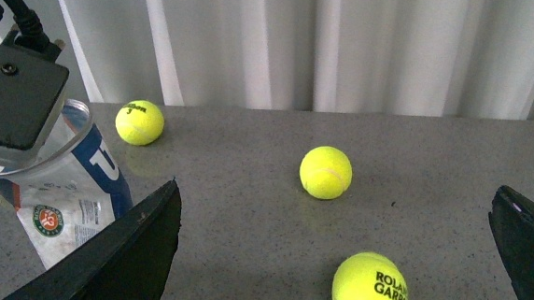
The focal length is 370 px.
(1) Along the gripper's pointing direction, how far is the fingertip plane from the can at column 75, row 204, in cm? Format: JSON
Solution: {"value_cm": 11.6}
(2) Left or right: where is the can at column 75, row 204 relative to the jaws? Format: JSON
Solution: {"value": "left"}
